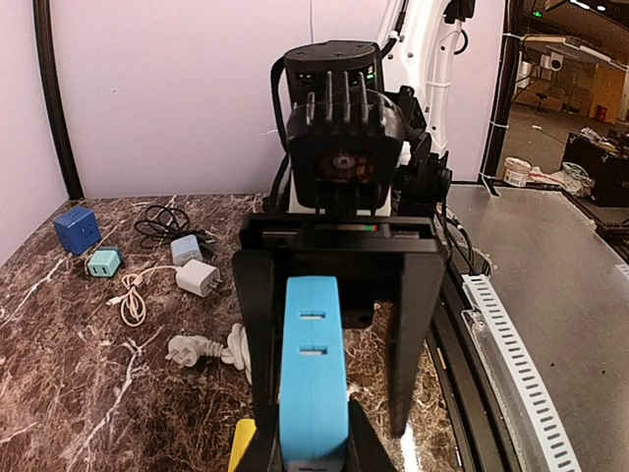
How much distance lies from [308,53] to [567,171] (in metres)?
3.622

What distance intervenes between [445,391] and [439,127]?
1.083 feet

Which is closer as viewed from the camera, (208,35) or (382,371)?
(382,371)

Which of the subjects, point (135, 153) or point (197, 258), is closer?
point (197, 258)

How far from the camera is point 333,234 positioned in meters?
0.162

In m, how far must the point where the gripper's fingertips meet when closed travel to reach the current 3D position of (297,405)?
0.025

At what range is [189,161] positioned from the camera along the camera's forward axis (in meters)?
0.712

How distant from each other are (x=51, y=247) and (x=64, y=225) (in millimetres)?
97

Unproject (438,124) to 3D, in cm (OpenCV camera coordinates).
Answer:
(17.9, -15.2, 41.4)

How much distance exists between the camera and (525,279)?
43.9 centimetres

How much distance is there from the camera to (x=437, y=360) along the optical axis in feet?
1.103

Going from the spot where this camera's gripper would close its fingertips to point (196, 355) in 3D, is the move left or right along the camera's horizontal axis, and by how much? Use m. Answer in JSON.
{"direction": "left", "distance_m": 0.113}

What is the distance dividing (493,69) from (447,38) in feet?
1.161

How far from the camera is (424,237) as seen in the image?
0.165 m

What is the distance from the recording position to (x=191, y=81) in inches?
24.13

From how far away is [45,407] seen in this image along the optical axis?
256 millimetres

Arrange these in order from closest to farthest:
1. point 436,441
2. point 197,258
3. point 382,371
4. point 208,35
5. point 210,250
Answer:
point 436,441 < point 382,371 < point 197,258 < point 210,250 < point 208,35

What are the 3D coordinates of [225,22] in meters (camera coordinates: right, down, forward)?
(-0.156, -0.416, 0.548)

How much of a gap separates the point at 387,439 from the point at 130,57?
0.783 meters

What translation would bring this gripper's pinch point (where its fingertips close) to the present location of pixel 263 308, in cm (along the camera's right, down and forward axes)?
(-2.1, -2.4, 5.0)

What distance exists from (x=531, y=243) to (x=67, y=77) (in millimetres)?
1041

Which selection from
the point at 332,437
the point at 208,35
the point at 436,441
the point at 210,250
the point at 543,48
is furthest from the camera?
the point at 543,48

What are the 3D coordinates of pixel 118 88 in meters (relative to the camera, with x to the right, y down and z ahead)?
(-0.413, -0.328, 0.612)

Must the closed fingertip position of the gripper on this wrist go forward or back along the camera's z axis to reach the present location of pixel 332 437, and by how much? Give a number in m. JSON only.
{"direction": "back", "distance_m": 0.023}

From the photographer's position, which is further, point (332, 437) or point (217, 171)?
point (217, 171)

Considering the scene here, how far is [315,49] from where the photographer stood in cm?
18.9

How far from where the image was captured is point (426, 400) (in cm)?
29.4
